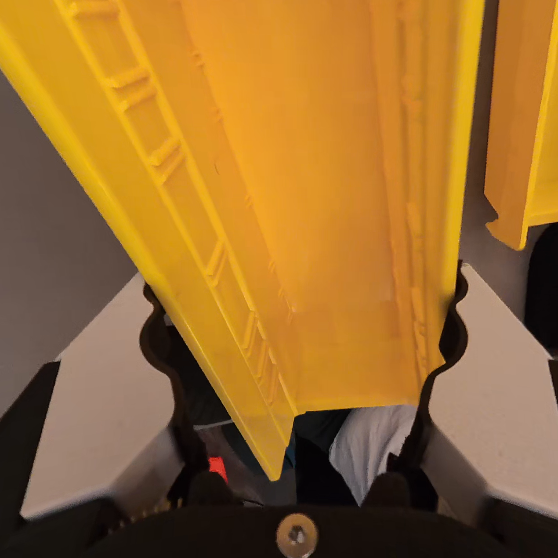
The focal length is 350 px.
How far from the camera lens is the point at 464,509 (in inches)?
2.37

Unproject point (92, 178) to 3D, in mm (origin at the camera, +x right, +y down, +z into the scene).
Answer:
(-52, -28, 106)

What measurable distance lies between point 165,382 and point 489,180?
33.2 cm

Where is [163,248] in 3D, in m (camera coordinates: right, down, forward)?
(-0.040, -0.010, 0.127)

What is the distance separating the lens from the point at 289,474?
1175mm

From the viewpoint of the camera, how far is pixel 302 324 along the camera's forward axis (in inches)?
10.46

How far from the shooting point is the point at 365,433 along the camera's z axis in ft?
2.07

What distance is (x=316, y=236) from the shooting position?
22.6 centimetres

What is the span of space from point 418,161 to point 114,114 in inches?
3.90

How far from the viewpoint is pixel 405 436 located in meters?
0.56

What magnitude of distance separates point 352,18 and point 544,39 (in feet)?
0.39

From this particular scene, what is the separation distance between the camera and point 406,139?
0.435 feet

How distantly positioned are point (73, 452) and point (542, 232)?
0.42 m

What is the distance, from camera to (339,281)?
24.2 centimetres

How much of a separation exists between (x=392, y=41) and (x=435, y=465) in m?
0.14

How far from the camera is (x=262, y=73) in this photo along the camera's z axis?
180mm

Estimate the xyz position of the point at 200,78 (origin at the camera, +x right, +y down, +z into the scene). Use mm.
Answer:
(-36, -94, 175)
